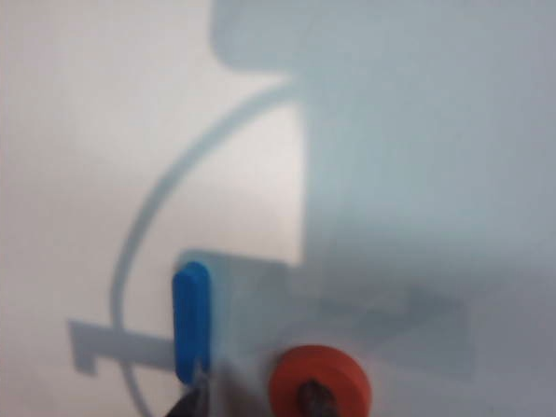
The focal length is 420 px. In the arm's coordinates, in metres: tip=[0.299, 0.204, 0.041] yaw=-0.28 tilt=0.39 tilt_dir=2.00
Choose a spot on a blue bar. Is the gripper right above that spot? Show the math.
Blue bar: pixel (190, 320)
Where the gripper would land: (262, 378)
Gap right in the image ≈ -0.018 m
Gap up in the image ≈ 0.012 m
Image right, in the arm's axes = (cos(yaw), sin(yaw)) = (cos(-0.28), sin(-0.28)) = (0.961, -0.276)
Image up, in the arm's axes = (-sin(yaw), cos(yaw)) = (0.276, 0.961)
Move = gap right * image right + gap up * image up = -0.018 * (0.961, -0.276) + 0.012 * (0.276, 0.961) = (-0.014, 0.017) m
Target = tip + move = (0.299, 0.204) + (-0.014, 0.017) = (0.285, 0.221) m
Length of the move = sqrt((-0.014)^2 + 0.017^2) = 0.022 m
Lined up (within 0.02 m)? 0.022 >= 0.02, so no
